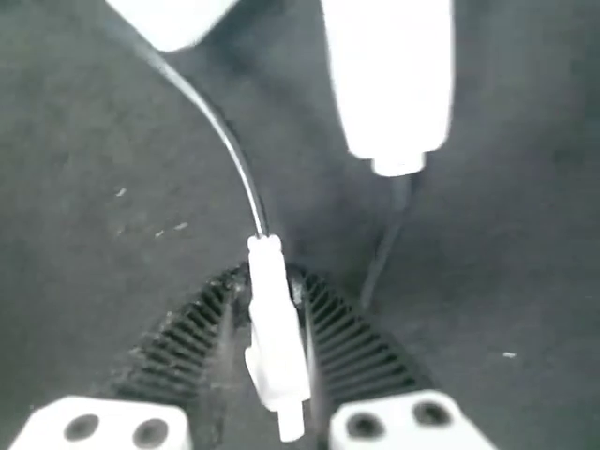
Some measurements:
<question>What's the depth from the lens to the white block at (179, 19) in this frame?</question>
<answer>Around 0.095 m</answer>
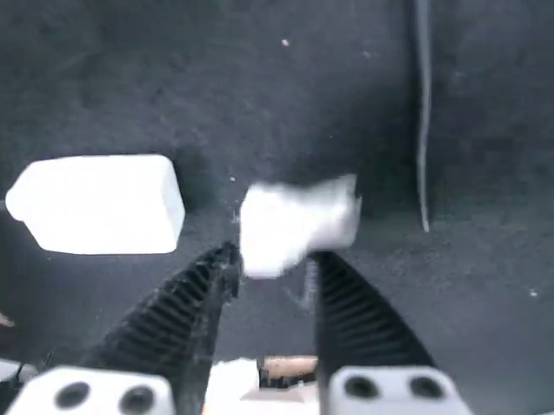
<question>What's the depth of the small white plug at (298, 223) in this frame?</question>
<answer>Around 0.130 m</answer>
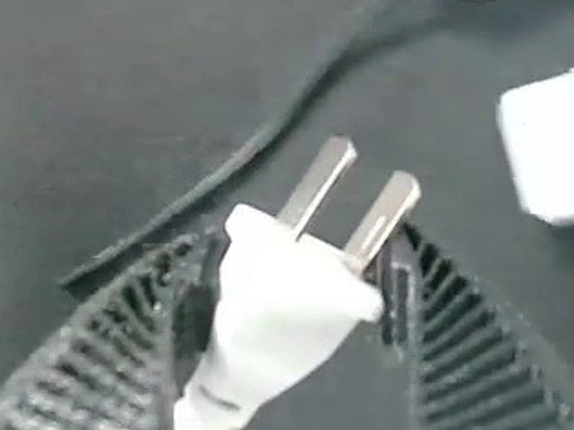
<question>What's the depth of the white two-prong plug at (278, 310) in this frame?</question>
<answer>Around 0.120 m</answer>
